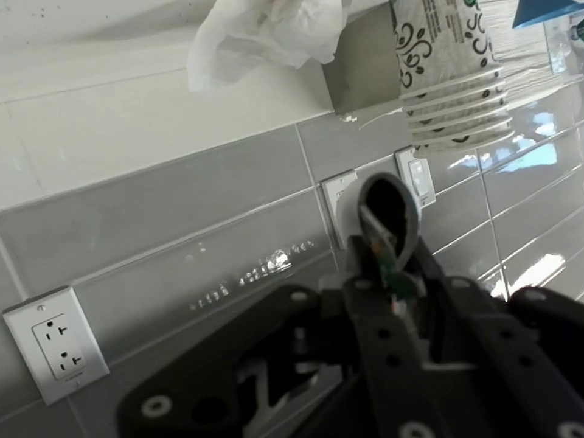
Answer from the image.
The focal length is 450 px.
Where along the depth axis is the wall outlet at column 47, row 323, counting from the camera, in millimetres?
489
